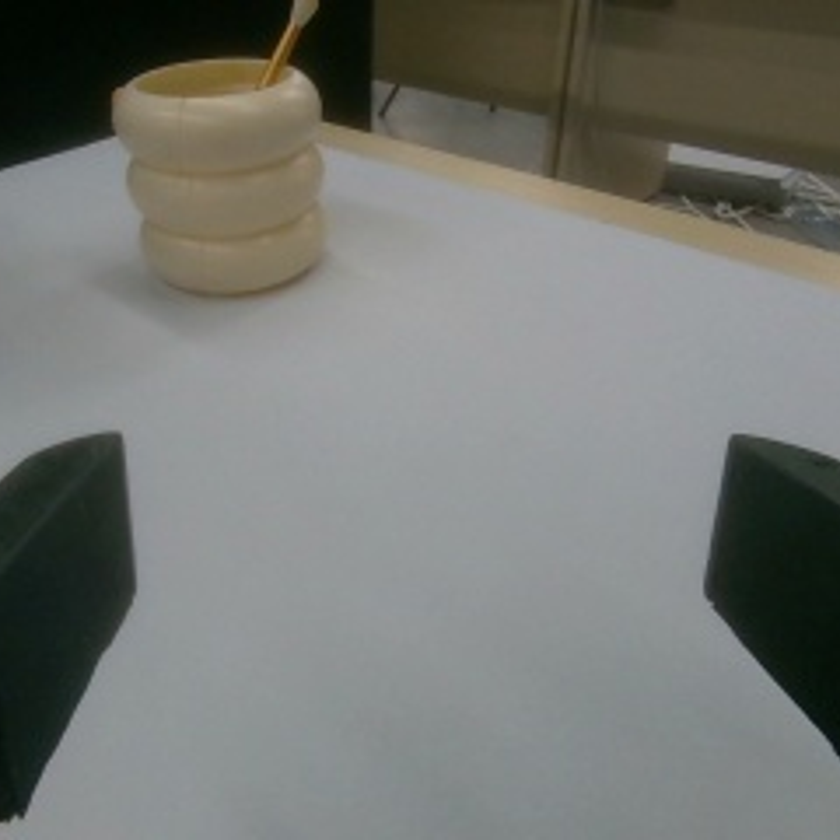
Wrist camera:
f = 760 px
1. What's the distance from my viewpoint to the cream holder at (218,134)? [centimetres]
34.1 cm
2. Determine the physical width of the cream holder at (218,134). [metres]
0.094 m
